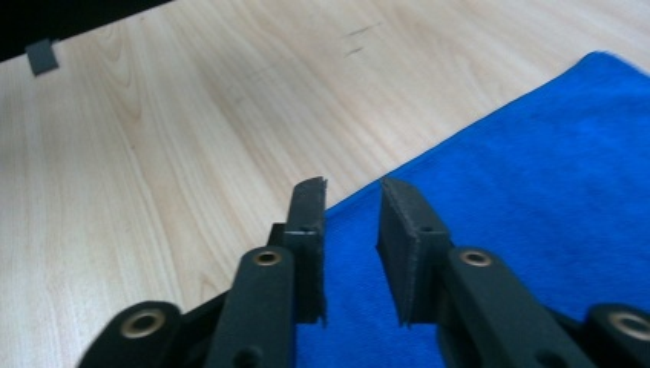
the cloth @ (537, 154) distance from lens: 21 cm.
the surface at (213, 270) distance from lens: 18 cm.
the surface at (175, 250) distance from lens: 19 cm.
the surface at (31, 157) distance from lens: 24 cm.
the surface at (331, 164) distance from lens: 21 cm.
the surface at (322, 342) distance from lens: 16 cm.
